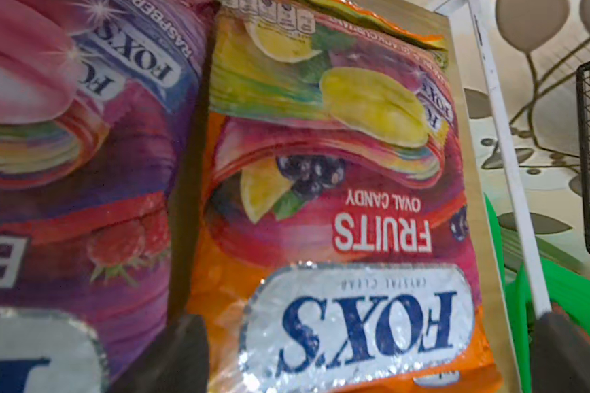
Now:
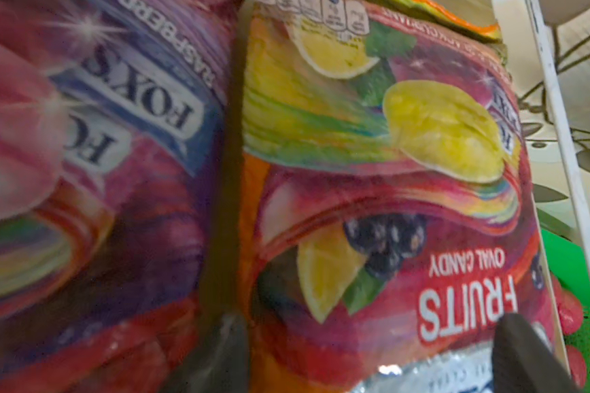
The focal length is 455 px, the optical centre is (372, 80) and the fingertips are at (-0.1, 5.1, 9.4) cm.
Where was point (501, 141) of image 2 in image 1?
[426, 120]
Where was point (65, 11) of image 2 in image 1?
out of view
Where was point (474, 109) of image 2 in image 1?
[401, 92]
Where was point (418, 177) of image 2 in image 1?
[342, 133]
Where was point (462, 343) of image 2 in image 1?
[373, 259]
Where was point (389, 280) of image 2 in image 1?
[310, 200]
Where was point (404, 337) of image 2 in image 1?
[320, 243]
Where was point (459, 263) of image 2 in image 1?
[374, 200]
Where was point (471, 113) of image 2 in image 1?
[397, 95]
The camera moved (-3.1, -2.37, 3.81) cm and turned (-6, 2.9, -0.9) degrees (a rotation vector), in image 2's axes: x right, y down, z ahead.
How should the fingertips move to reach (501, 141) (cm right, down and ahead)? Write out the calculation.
Same point in image 1: (426, 120)
Lens distortion: small
Corrected for the turn = (426, 120) rotated by (6, -2.9, 0.9) degrees = (402, 73)
Disparity in x = 402 − 501 = -99 px
Pixels from centre = 402 − 372 = 30 px
Depth = (focal length × move right − pixels from centre × move ahead) / disparity = (455 × (-3.1) − 30 × 3.81) / (-99) = (-1410.5 − 114.3) / (-99) = -1524.8 / (-99) = 15.4 cm
Right of the camera = (x − centre x) × depth / focal length = (501 − 372) × 15.4 / 455 = 4.4 cm
Down from the camera = (y − centre y) × depth / focal length = (141 − 80) × 15.4 / 455 = 2.1 cm
From the fingertips = (right, down, depth) − fingertips = (4.4, 2.1, 15.4) − (-0.1, 5.1, 9.4) = (4.5, -3.0, 6.0) cm
Between the fingers? no
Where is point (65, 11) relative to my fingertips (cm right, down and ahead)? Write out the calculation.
Same point in image 1: out of view, so can't triangulate
Estimated depth ≈ 8.6 cm
Right of the camera = (x − centre x) × depth / focal length = (65 − 372) × 8.6 / 455 = -5.8 cm
Down from the camera = (y − centre y) × depth / focal length = (11 − 80) × 8.6 / 455 = -1.3 cm
From the fingertips = (right, down, depth) − fingertips = (-5.8, -1.3, 8.6) − (-0.1, 5.1, 9.4) = (-5.7, -6.4, -0.8) cm
Between the fingers? no
